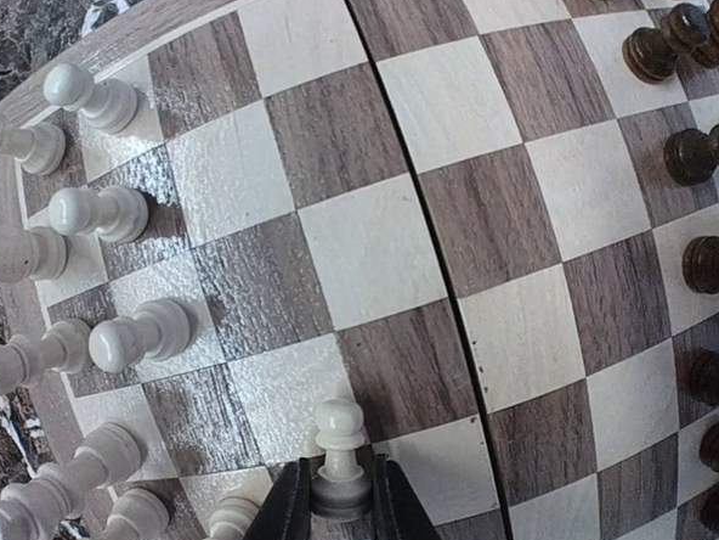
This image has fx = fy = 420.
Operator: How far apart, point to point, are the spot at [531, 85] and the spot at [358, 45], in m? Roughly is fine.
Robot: About 0.05 meters.
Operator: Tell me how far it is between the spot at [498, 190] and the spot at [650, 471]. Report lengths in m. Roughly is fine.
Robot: Looks like 0.10 meters.
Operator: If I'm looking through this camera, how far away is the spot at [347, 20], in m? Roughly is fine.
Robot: Roughly 0.10 meters.
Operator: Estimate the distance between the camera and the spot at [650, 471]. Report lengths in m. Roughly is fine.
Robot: Somewhere near 0.09 meters.
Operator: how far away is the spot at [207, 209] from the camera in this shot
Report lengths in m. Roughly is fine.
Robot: About 0.10 meters from the camera.
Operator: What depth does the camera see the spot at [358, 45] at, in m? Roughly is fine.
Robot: I'd estimate 0.10 meters.
